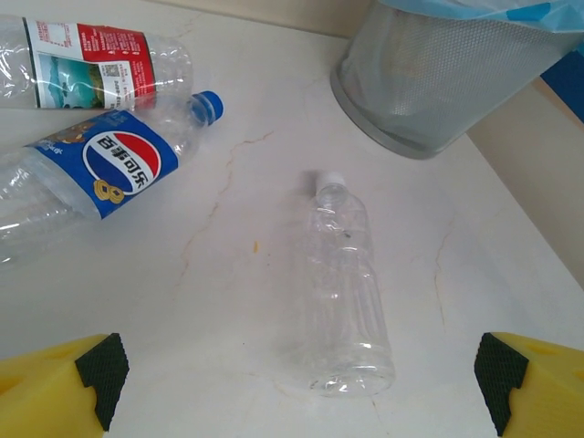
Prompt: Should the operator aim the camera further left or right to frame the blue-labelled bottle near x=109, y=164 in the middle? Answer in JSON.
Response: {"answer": "left"}

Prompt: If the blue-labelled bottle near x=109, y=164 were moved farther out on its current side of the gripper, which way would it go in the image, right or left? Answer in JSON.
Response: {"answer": "left"}

